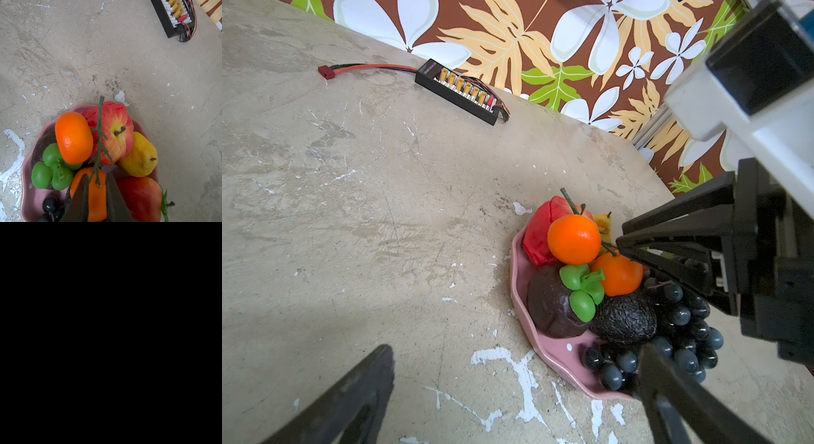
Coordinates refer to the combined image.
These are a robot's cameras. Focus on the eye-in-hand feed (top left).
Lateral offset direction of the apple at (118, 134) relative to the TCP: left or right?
Right
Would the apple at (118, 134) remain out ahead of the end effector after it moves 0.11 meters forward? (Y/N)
N
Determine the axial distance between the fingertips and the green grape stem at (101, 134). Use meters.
0.037 meters
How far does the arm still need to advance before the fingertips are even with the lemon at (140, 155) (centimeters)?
5.2 centimeters
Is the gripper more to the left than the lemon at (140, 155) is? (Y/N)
Y
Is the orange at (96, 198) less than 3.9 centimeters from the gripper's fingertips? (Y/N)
Y
